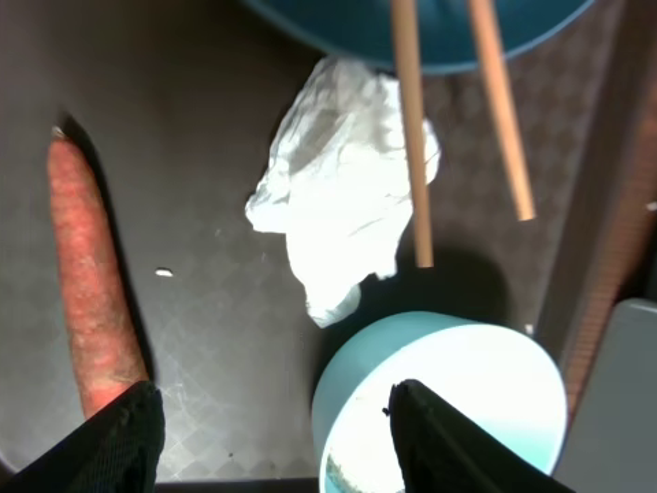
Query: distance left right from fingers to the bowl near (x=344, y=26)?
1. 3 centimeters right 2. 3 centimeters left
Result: 1
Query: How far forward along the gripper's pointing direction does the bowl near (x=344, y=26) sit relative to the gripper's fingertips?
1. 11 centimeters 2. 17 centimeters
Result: 1
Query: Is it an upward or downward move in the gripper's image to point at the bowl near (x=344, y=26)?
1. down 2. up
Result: 2
